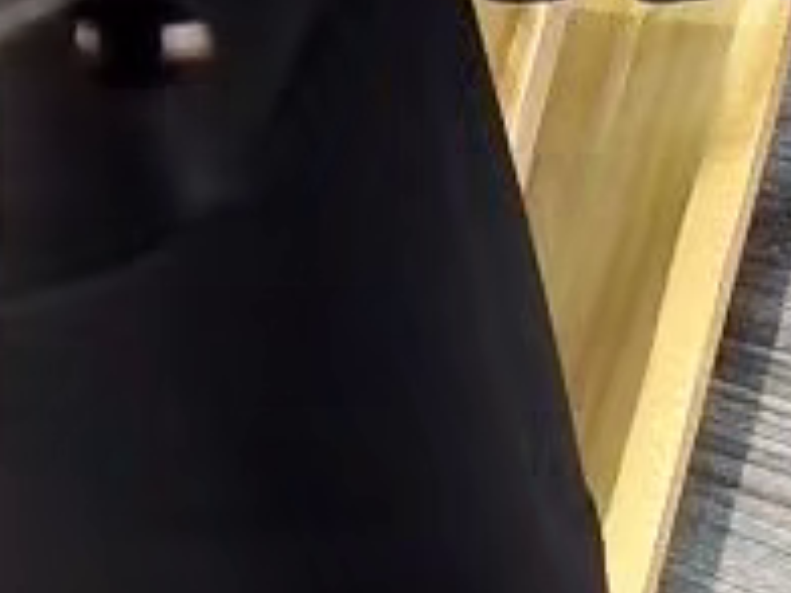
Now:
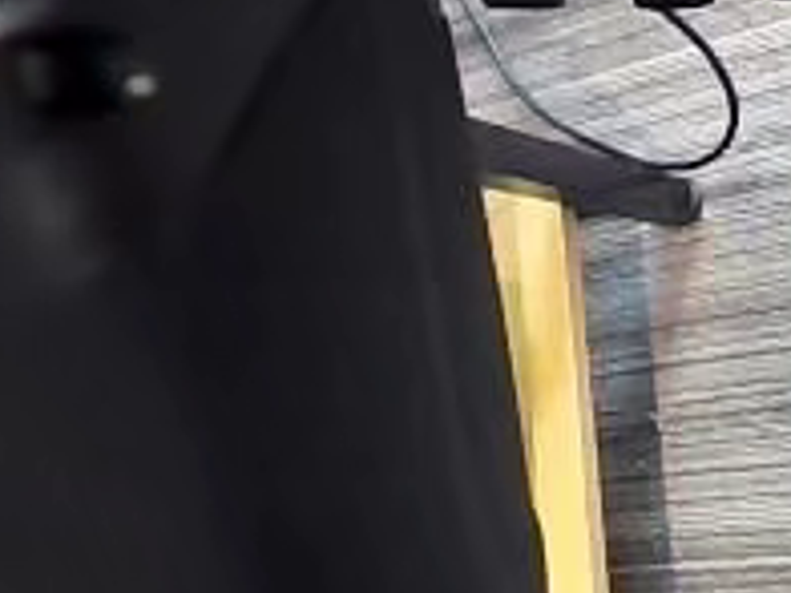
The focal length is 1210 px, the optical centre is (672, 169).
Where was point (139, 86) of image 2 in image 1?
on the gripper
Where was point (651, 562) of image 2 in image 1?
[751, 343]
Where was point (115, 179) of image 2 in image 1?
on the gripper
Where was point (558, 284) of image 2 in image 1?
[767, 48]
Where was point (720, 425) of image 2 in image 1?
out of view
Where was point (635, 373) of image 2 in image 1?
out of view
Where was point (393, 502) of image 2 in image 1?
on the gripper
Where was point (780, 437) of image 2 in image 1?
out of view
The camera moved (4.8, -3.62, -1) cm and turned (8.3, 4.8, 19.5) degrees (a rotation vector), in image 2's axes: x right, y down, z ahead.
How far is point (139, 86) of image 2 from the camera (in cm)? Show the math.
Same point in image 1: it moves with the camera, so can't triangulate
Estimated depth ≈ 4.5 cm
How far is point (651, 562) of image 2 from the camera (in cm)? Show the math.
Same point in image 1: (751, 343)
Lens distortion: small
Corrected for the turn = (751, 343) rotated by (-8.3, -4.8, -19.5) degrees = (737, 502)
Shift in x = 737 − 651 = 86 px
Pixels from centre = 737 − 672 = 65 px
Depth = (focal length × move right − pixels from centre × move ahead) / shift = (1210 × 4.8 − 65 × (-1)) / 86 = (5808 − (-65)) / 86 = 5873 / 86 = 68.3 cm
